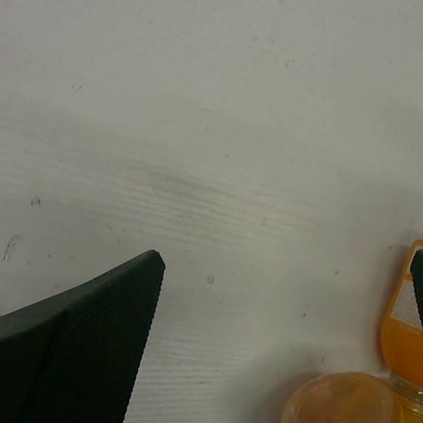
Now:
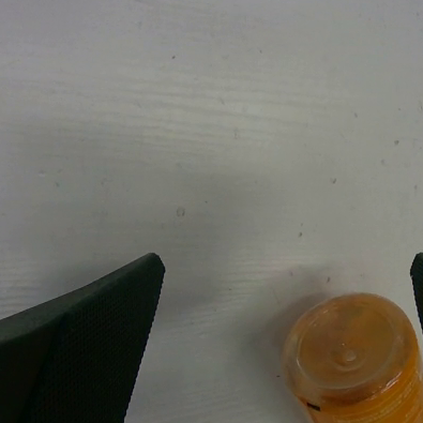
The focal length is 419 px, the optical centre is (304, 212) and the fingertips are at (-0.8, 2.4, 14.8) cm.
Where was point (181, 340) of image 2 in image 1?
[190, 397]
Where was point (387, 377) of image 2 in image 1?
out of view
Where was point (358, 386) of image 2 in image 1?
out of view
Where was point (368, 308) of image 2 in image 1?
[360, 385]
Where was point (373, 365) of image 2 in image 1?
out of view
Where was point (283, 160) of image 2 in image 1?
[298, 248]
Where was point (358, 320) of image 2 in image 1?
[350, 395]
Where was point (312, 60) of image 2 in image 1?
[330, 172]
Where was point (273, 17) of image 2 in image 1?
[305, 136]
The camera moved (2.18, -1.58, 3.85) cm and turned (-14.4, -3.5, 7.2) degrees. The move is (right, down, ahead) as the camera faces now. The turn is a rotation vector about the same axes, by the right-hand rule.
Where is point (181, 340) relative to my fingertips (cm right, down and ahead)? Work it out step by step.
In image 1: (190, 397)
Lens distortion: small
Without the rotation = (190, 397) rotated by (14.4, 3.5, -7.2) degrees = (240, 290)
Disparity in x = 240 - 181 = 59 px
Pixels from centre = 240 - 304 = -64 px
Depth = (focal length * move right - pixels from centre * move ahead) / disparity = (419 * 2.18 - (-64) * 3.85) / 59 = (913.42 - (-246.4)) / 59 = 1159.82 / 59 = 19.7 cm
Right of the camera = (x - centre x) * depth / focal length = (181 - 304) * 19.7 / 419 = -5.8 cm
Down from the camera = (y - centre y) * depth / focal length = (340 - 212) * 19.7 / 419 = 6.0 cm
Offset = (right, down, depth) - fingertips = (-5.8, 6.0, 19.7) - (-0.8, 2.4, 14.8) = (-5.0, 3.6, 4.9) cm
Between the fingers? no
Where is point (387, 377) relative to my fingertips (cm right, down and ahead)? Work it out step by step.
In image 1: out of view, so can't triangulate
Estimated depth ≈ 17.1 cm
Right of the camera = (x - centre x) * depth / focal length = (387 - 304) * 17.1 / 419 = 3.4 cm
Down from the camera = (y - centre y) * depth / focal length = (377 - 212) * 17.1 / 419 = 6.7 cm
Offset = (right, down, depth) - fingertips = (3.4, 6.7, 17.1) - (-0.8, 2.4, 14.8) = (4.2, 4.3, 2.3) cm
Between the fingers? no
